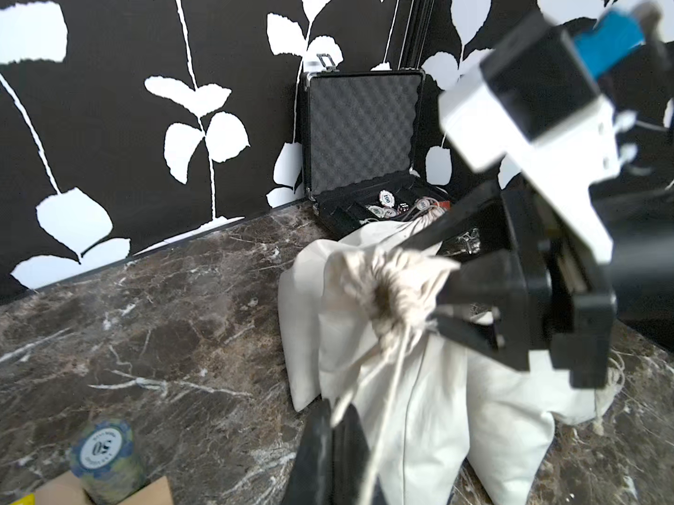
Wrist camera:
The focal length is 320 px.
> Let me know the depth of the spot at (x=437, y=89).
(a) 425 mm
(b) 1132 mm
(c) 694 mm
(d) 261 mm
c
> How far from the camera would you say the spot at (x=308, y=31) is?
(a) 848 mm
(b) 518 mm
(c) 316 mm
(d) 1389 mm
b
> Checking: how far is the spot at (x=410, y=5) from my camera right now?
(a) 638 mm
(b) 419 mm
a
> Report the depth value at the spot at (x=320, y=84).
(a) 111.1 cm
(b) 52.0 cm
b
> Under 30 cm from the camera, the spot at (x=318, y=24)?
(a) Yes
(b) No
b
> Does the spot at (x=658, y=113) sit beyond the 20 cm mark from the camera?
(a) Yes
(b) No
a
